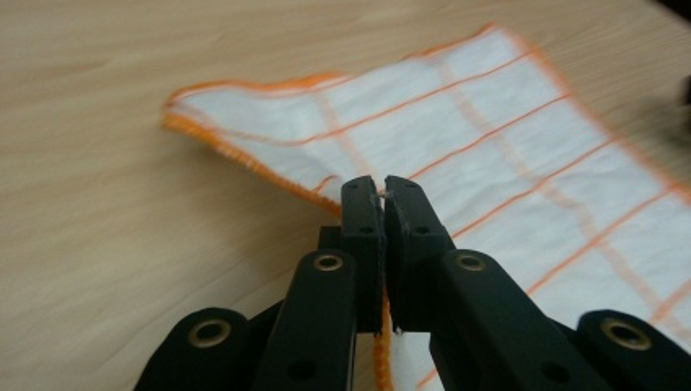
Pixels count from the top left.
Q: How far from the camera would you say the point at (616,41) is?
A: It's roughly 34.1 cm from the lens.
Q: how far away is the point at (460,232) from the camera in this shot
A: Close to 18.3 cm.
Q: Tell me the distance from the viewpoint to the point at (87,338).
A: 12.8 cm, roughly.
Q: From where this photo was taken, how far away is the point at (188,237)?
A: Around 15.5 cm.
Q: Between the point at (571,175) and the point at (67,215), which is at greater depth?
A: The point at (571,175) sits farther back.
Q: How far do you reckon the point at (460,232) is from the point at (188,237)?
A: My estimate is 13.1 cm.
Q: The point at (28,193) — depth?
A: The depth is 15.2 cm.
